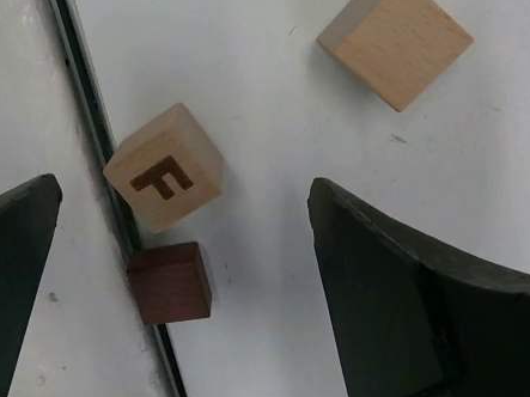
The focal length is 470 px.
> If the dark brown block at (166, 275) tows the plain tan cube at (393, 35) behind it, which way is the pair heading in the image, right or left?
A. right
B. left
B
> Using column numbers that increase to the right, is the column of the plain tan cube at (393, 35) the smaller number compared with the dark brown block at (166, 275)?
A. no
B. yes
A
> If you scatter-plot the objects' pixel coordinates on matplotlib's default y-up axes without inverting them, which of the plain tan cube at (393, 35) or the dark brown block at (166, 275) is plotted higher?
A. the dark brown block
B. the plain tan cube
A
